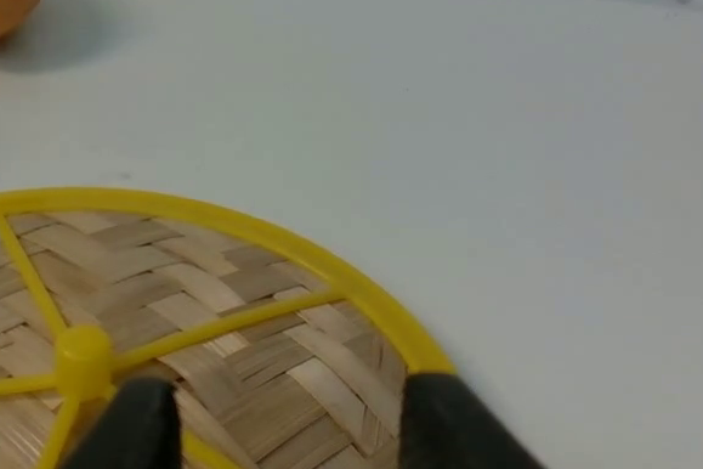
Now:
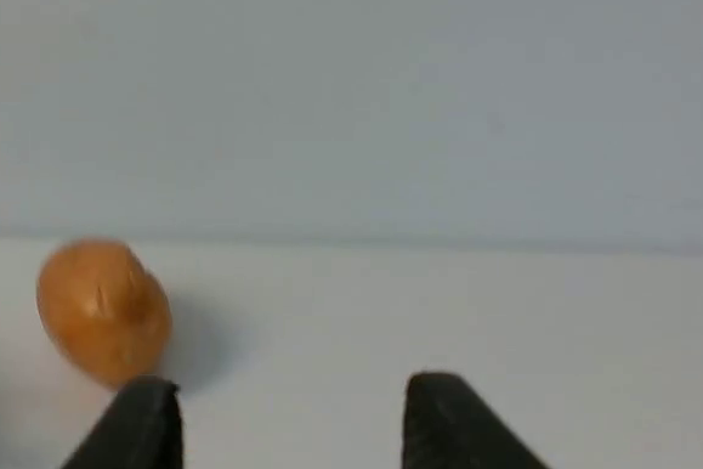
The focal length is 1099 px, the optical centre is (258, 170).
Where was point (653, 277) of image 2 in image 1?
[583, 18]
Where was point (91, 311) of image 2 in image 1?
out of view
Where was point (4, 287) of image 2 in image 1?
out of view
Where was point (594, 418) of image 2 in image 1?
[505, 138]
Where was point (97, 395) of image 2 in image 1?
out of view
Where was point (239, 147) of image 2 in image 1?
out of view
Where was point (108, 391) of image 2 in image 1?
out of view
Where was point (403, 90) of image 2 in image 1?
out of view
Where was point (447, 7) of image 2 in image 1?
out of view
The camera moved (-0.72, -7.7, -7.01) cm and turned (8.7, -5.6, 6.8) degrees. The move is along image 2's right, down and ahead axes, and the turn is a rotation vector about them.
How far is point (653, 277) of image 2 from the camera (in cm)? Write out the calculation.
Match in image 1: (583, 18)
Lens distortion: small
With the camera's turn undone = (583, 18) rotated by (-8.7, 5.6, -6.8) degrees = (688, 139)
Parallax in y = 139 - 277 = -138 px
Pixels from centre = 139 - 170 = -31 px
Depth = (focal length · move down - pixels from centre · move ahead) / parallax = (1099 · (-7.7) - (-31) · (-7.01)) / (-138) = (-8462.3 - 217.31) / (-138) = -8679.61 / (-138) = 62.9 cm
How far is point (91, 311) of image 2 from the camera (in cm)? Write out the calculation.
Match in image 1: out of view, so can't triangulate
Depth ≈ 53.8 cm
